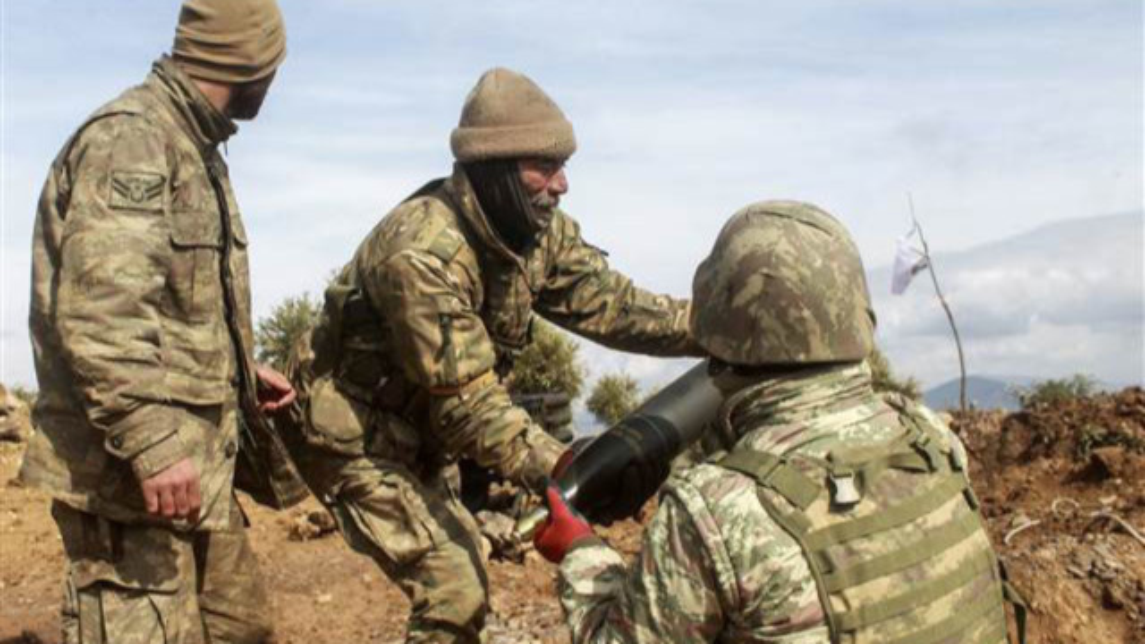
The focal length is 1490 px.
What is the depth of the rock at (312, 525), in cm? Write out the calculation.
Opposite edges: (288, 536), (337, 526)
Actual size ≈ 33.9 cm
Apparent size = sqrt((337 - 288)^2 + (536 - 526)^2) = 50 px
Depth = focal length * actual size / apparent size = 1490 * 33.9 / 50 = 1010.2 cm
